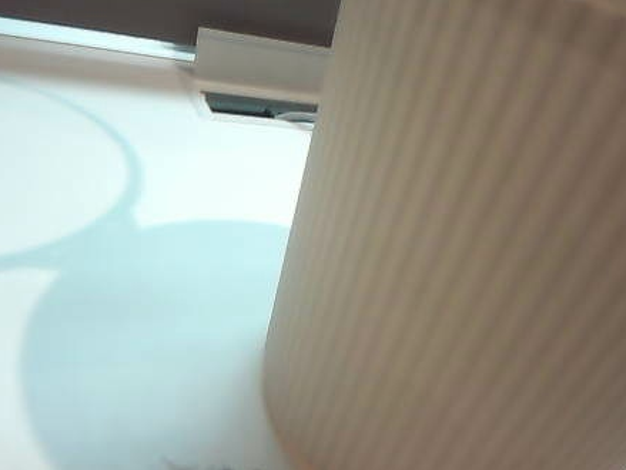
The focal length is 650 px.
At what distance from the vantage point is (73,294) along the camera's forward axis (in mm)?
375

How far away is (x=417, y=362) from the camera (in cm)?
24.0

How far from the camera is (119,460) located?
0.291 meters

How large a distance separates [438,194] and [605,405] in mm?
95

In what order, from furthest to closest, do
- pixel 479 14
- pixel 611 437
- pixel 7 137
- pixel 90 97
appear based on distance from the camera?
1. pixel 90 97
2. pixel 7 137
3. pixel 611 437
4. pixel 479 14

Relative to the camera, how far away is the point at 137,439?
11.92 inches

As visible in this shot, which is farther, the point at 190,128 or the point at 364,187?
the point at 190,128

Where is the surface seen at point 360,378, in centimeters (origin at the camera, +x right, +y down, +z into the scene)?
(1.9, 5.9, 26.4)

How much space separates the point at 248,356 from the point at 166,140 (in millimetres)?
272

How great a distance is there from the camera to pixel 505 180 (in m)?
0.191

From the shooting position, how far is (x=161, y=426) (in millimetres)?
313

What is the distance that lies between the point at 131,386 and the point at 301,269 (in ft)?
0.383

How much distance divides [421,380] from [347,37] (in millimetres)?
129

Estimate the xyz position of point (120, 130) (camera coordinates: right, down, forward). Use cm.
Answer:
(-16.9, -9.2, 56.7)

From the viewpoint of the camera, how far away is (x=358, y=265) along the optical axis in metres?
0.243

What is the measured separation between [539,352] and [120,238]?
0.302 m

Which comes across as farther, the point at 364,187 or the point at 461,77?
the point at 364,187

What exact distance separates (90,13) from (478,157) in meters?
0.603

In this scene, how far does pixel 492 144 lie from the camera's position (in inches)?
7.47

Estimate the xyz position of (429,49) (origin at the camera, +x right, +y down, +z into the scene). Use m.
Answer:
(0.035, -0.055, 0.193)

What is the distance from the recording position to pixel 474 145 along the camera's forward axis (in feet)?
0.634

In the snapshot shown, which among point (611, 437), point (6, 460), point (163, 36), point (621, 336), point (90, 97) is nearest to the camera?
point (621, 336)
